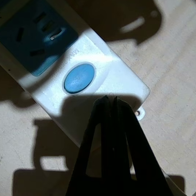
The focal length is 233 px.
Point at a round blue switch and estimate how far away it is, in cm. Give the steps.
Position in the image: (79, 78)
Endpoints: (66, 91), (92, 65)
Size in the image = sqrt((92 - 66)^2 + (91 - 65)^2) = 37 px
Physical size: about 2.2 cm
Distance from the camera = focal length * physical size / size in the image = 233 * 2.2 / 37 = 13.9 cm
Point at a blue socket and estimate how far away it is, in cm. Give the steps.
Position in the image: (36, 34)
Endpoints: (15, 13), (58, 58)
Size in the image = sqrt((58 - 15)^2 + (58 - 13)^2) = 62 px
Physical size: about 3.9 cm
Distance from the camera = focal length * physical size / size in the image = 233 * 3.9 / 62 = 14.7 cm
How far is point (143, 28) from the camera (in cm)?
17.7
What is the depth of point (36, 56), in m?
0.144
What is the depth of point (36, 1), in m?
0.143
